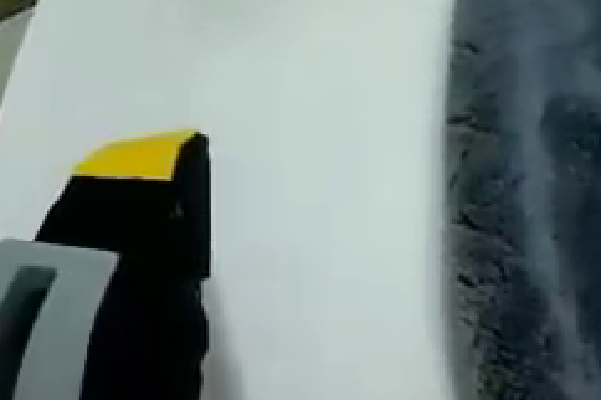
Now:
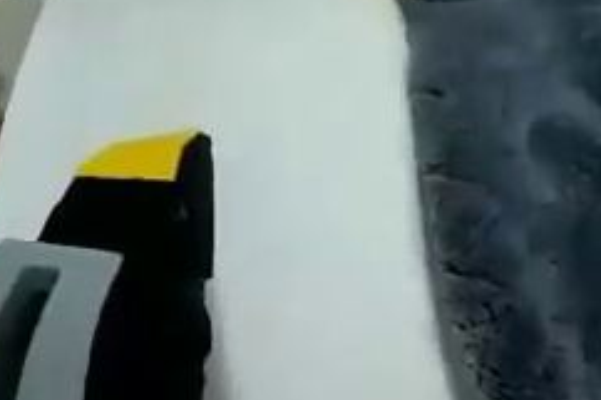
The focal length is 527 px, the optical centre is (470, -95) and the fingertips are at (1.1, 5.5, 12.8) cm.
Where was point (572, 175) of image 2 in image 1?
[572, 152]
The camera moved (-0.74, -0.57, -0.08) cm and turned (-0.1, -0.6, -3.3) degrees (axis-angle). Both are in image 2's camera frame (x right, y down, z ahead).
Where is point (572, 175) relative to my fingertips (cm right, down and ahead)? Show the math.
In image 1: (572, 152)
Lens distortion: too large to triangulate
Depth ≈ 17.3 cm
Right of the camera ≈ 3.7 cm
Down from the camera ≈ 9.9 cm
Offset = (right, down, depth) − fingertips = (3.7, 9.9, 17.3) − (1.1, 5.5, 12.8) = (2.6, 4.4, 4.5) cm
Between the fingers? no
